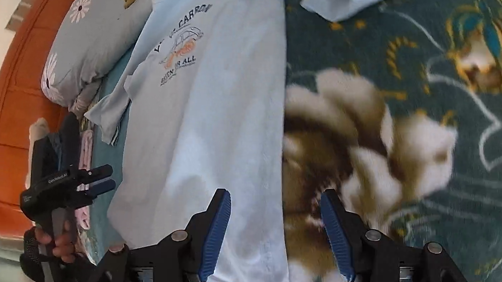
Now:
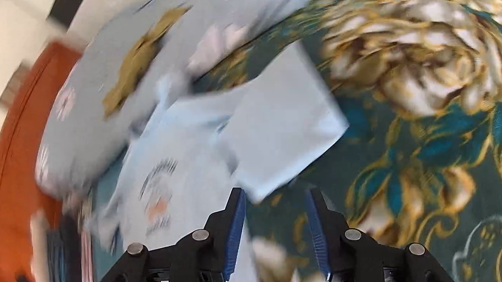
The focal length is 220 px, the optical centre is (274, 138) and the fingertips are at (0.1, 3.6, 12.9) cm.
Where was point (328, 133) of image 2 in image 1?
out of view
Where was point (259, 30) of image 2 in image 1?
out of view
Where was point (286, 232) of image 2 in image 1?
[375, 62]
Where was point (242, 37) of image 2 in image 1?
out of view
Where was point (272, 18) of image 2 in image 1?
out of view
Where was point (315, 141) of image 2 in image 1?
out of view
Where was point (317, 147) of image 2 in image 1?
out of view
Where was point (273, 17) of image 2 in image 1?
out of view
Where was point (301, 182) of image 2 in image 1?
[392, 10]
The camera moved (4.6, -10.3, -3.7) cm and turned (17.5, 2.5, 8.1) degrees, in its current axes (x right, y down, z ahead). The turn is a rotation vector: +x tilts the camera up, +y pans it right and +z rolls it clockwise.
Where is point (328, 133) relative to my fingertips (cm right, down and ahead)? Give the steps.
Same point in image 1: out of view, so can't triangulate
Depth ≈ 17.4 cm
Right of the camera = (x - centre x) × depth / focal length = (328 - 274) × 17.4 / 220 = 4.3 cm
Down from the camera = (y - centre y) × depth / focal length = (133 - 138) × 17.4 / 220 = -0.4 cm
From the fingertips = (right, down, depth) - fingertips = (4.3, -0.4, 17.4) - (0.1, 3.6, 12.9) = (4.2, -4.0, 4.5) cm
Between the fingers? no
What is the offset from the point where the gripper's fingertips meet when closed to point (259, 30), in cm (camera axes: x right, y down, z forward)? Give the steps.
Same point in image 1: out of view, so can't triangulate
Depth ≈ 29.6 cm
Right of the camera ≈ -2.2 cm
Down from the camera ≈ -16.0 cm
From the fingertips = (right, down, depth) - fingertips = (-2.2, -16.0, 29.6) - (0.1, 3.6, 12.9) = (-2.3, -19.6, 16.7) cm
Between the fingers? no
